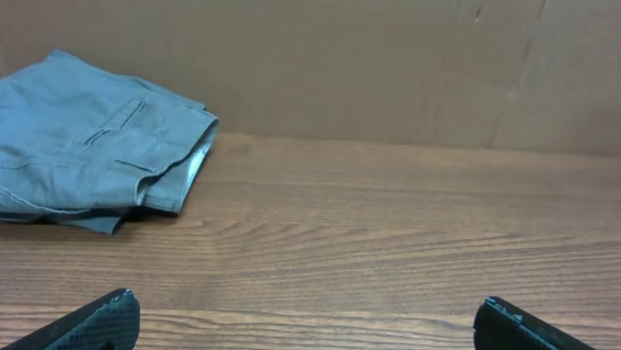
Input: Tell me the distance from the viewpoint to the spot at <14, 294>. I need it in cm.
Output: 29.2 centimeters.
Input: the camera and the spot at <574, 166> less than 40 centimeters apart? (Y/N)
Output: N.
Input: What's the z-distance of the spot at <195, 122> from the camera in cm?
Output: 48.4 centimeters.
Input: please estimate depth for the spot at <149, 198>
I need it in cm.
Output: 36.7 centimeters.
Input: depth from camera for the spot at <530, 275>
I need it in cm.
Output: 35.7 centimeters.
